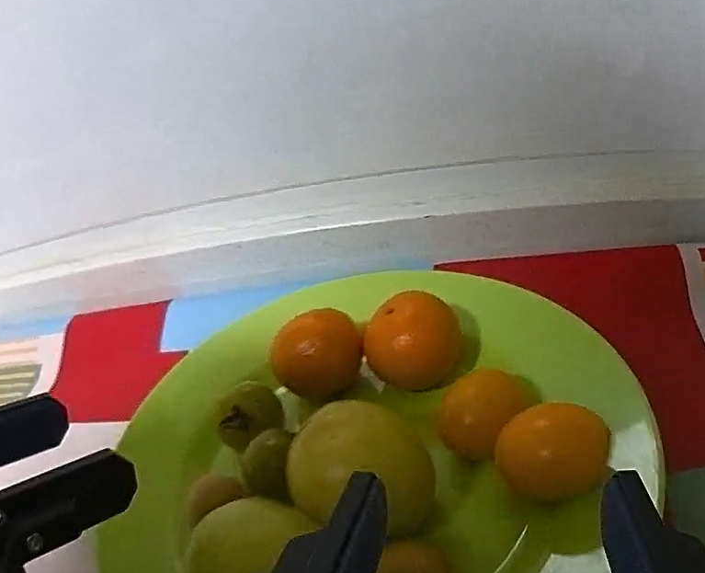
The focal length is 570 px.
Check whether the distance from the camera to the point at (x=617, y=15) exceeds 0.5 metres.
no
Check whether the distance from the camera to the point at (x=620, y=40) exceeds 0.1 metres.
yes
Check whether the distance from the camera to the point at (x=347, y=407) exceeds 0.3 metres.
no
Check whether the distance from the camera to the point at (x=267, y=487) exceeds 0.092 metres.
yes
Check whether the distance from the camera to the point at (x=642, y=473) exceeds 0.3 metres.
no
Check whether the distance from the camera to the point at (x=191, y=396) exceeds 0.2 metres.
yes
